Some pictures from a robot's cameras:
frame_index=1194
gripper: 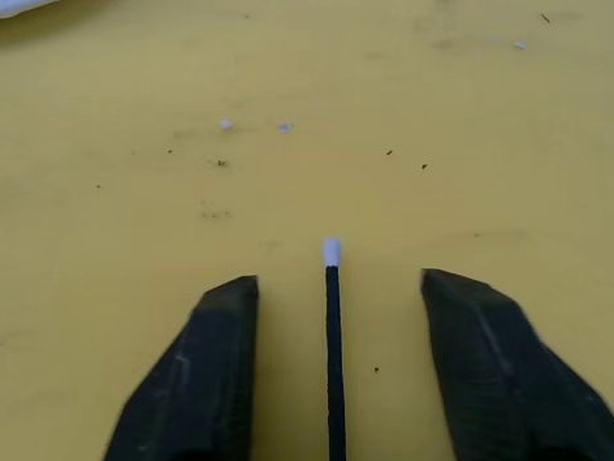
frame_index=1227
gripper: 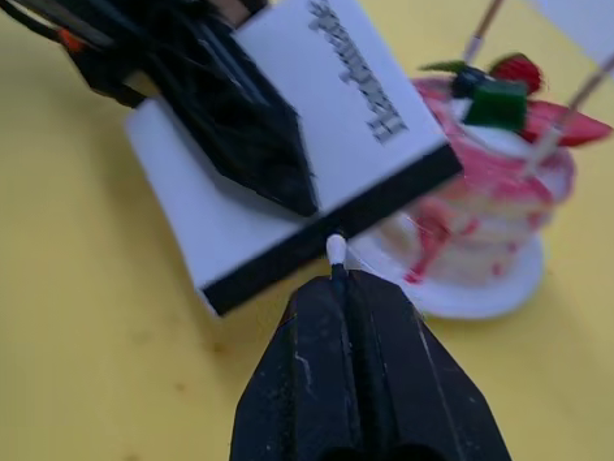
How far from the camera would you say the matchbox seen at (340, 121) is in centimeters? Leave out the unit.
13.9

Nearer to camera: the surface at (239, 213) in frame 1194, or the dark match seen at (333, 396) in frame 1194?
dark match seen at (333, 396) in frame 1194

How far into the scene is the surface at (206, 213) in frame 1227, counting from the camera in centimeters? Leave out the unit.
14.3

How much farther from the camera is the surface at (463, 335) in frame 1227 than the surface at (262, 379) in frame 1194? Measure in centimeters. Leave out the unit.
13.8

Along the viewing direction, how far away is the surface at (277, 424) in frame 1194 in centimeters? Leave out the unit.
8.8

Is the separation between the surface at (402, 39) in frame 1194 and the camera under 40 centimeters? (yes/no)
yes

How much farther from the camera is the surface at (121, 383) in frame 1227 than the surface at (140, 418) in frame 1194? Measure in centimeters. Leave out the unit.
10.9

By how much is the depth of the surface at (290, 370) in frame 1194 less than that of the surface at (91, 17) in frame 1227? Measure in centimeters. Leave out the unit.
3.5

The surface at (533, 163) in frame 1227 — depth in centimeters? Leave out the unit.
18.9

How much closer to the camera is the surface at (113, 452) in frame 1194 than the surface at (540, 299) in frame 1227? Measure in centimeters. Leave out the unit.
19.6

